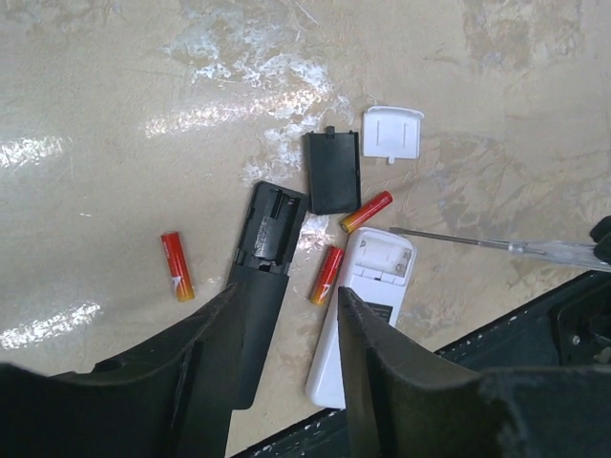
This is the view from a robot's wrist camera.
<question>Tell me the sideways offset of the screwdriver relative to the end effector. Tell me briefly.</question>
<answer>My estimate is 14cm right.</answer>
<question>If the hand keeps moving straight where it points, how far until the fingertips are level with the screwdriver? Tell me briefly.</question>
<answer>Estimated 3cm.</answer>
